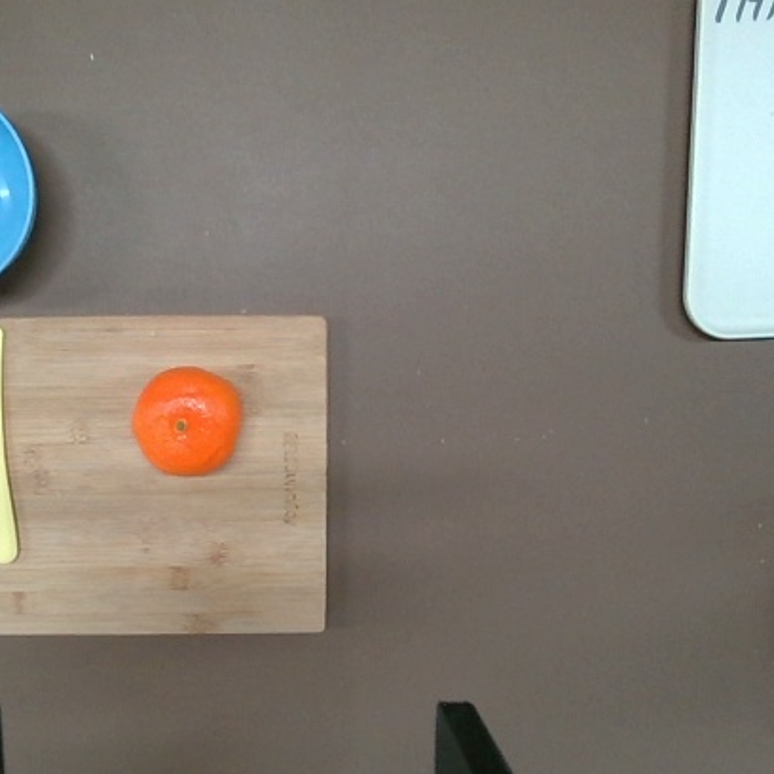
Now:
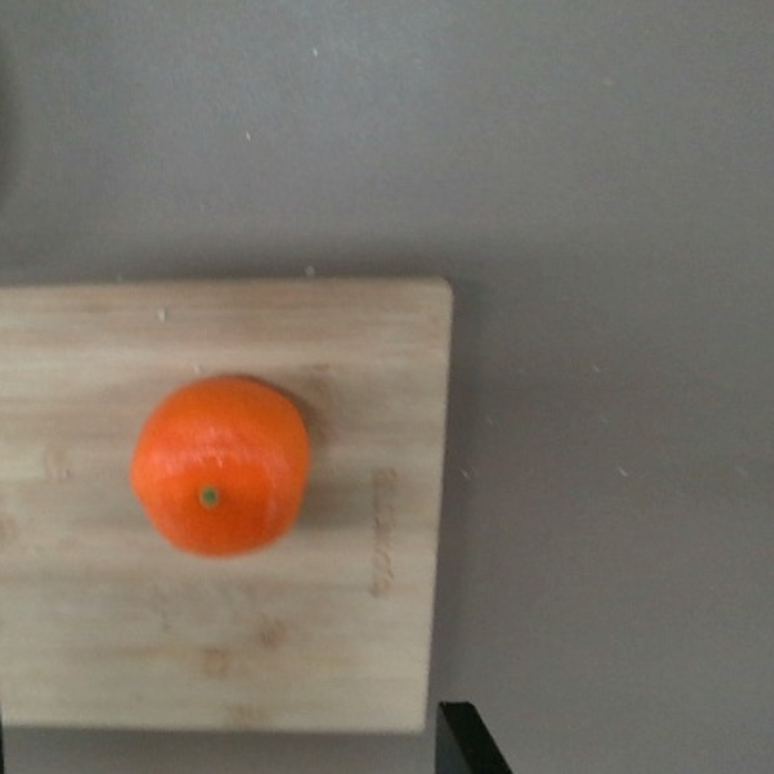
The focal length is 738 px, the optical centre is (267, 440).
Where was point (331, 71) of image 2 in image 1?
[254, 199]
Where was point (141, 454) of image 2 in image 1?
[139, 406]
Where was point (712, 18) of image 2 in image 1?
[458, 177]
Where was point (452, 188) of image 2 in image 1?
[325, 264]
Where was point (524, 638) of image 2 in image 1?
[391, 562]
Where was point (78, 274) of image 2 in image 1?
[102, 311]
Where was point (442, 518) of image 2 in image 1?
[331, 473]
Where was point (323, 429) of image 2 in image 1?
[251, 406]
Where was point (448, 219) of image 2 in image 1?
[323, 281]
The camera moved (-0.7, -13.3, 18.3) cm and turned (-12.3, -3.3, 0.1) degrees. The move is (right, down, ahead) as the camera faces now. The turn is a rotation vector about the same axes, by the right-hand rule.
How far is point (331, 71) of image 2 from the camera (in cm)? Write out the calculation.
In image 1: (254, 199)
Lens distortion: small
Corrected for the turn = (254, 199) rotated by (12.3, 3.3, -0.1) degrees = (297, 7)
Parallax in y = 7 - 71 = -64 px
Pixels from centre = 7 - 440 = -433 px
Depth = (focal length * move down - pixels from centre * move ahead) / parallax = (738 * (-13.3) - (-433) * 18.3) / (-64) = (-9815.4 - (-7923.9)) / (-64) = -1891.5 / (-64) = 29.6 cm
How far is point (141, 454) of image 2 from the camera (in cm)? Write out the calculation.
In image 1: (139, 406)
Lens distortion: small
Corrected for the turn = (139, 406) rotated by (12.3, 3.3, -0.1) degrees = (179, 244)
Parallax in y = 244 - 454 = -210 px
Pixels from centre = 244 - 440 = -196 px
Depth = (focal length * move down - pixels from centre * move ahead) / parallax = (738 * (-13.3) - (-196) * 18.3) / (-210) = (-9815.4 - (-3586.8)) / (-210) = -6228.6 / (-210) = 29.7 cm
